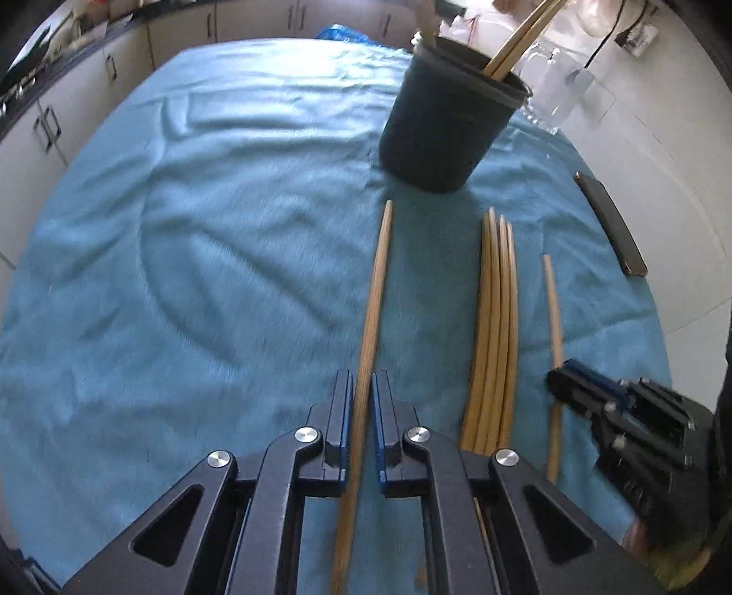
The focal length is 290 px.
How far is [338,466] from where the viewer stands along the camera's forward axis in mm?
69

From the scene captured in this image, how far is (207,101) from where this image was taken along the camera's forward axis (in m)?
0.20

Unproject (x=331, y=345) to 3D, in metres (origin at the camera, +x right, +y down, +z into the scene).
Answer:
(-0.017, 0.023, 0.136)

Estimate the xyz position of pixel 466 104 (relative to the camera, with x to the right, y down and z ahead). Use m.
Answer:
(0.057, -0.110, 0.127)

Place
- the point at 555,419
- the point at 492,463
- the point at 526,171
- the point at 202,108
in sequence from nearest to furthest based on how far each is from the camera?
the point at 492,463
the point at 555,419
the point at 202,108
the point at 526,171

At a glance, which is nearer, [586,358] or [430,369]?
[430,369]

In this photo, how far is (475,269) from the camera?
0.579 feet

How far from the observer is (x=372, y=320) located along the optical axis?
0.474 feet

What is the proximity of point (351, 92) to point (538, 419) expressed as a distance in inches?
13.17

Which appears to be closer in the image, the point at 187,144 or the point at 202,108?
the point at 187,144

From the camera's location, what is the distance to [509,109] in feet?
0.41

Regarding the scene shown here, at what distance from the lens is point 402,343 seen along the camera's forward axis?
14.4 cm

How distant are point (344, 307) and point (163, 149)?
20.2 cm

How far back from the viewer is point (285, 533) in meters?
0.04

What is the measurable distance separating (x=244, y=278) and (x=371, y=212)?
8.8cm

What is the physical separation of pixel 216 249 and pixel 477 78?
0.17m

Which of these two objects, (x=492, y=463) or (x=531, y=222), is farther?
(x=531, y=222)

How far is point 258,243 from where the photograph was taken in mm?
150

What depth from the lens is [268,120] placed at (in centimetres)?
20.0

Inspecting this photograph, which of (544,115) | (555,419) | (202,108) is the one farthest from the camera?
(544,115)

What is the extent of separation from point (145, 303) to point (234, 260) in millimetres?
57

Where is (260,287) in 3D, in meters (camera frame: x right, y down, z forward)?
(-0.054, -0.005, 0.140)

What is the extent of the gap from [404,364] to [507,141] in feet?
0.99
